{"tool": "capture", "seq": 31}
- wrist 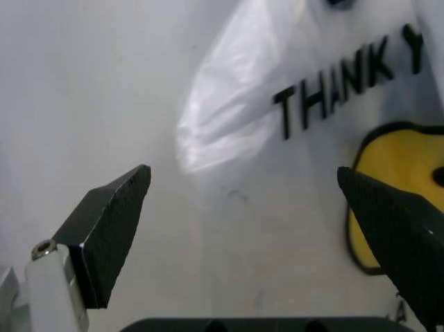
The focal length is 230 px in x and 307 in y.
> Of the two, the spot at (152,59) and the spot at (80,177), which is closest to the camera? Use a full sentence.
Of the spot at (152,59) and the spot at (80,177), the one in front from the camera's view is the spot at (152,59).
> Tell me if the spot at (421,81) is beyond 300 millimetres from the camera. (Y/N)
N
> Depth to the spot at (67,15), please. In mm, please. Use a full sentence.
The photo places the spot at (67,15) at a depth of 264 millimetres.
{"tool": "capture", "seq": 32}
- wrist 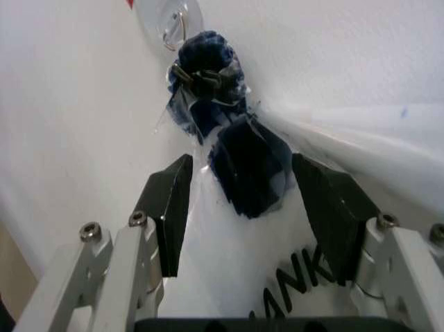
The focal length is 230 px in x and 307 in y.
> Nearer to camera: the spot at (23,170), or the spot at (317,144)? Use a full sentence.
Out of the spot at (23,170) and the spot at (317,144), closest to the camera is the spot at (317,144).
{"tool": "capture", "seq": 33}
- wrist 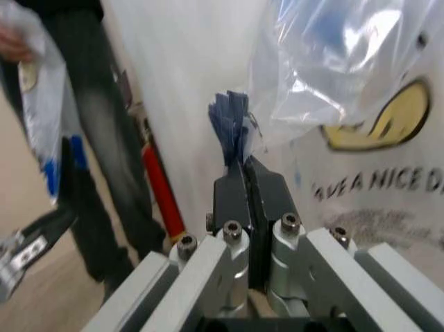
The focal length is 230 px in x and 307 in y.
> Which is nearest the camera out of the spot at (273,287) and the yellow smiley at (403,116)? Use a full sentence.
From the camera's viewpoint, the closer of the spot at (273,287) and the yellow smiley at (403,116) is the spot at (273,287).
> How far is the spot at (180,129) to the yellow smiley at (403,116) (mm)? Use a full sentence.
Taking depth into account, the spot at (180,129) and the yellow smiley at (403,116) are 589 millimetres apart.
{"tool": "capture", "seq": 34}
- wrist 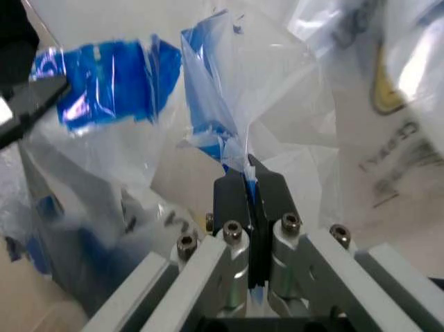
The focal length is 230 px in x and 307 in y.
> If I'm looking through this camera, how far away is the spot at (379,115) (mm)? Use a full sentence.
The spot at (379,115) has a depth from the camera of 298 millimetres.
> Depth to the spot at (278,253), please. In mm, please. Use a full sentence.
The distance from the camera to the spot at (278,253) is 88 millimetres.
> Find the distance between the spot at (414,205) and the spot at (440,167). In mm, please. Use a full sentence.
The actual distance between the spot at (414,205) and the spot at (440,167) is close to 79 millimetres.
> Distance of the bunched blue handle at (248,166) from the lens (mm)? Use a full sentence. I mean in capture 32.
Relative to the camera, the bunched blue handle at (248,166) sits at a depth of 149 millimetres.
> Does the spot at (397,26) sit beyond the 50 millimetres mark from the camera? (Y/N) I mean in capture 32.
Y
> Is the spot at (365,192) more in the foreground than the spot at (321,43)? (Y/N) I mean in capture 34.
N
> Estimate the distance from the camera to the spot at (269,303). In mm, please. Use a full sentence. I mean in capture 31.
The camera sees the spot at (269,303) at a depth of 244 millimetres.
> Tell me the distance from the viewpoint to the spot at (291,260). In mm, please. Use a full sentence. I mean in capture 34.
The spot at (291,260) appears at a camera distance of 86 millimetres.
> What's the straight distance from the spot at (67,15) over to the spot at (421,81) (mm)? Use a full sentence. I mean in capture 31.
Measured point to point, the spot at (67,15) and the spot at (421,81) are 356 millimetres apart.
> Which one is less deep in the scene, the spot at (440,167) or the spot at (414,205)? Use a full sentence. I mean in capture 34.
Between the spot at (440,167) and the spot at (414,205), the one that comes first in depth is the spot at (440,167).
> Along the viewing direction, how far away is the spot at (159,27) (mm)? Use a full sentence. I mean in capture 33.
Relative to the camera, the spot at (159,27) sits at a depth of 644 millimetres.
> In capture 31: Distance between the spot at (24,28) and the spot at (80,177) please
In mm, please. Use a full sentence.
distance from the spot at (24,28) to the spot at (80,177) is roughly 163 millimetres
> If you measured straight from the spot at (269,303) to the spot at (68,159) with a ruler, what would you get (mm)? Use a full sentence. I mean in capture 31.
The distance from the spot at (269,303) to the spot at (68,159) is 304 millimetres.
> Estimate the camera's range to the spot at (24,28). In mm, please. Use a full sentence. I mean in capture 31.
The spot at (24,28) appears at a camera distance of 294 millimetres.
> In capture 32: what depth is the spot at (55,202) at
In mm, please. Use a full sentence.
The spot at (55,202) sits 378 millimetres from the camera.
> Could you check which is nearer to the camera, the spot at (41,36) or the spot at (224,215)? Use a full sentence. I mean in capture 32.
Comparing how far the spot at (41,36) and the spot at (224,215) are from the camera, the nearer is the spot at (224,215).
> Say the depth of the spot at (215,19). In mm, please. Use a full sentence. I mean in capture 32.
Measured from the camera, the spot at (215,19) is 148 millimetres away.
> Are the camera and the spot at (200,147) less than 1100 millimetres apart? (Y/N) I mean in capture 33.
Y
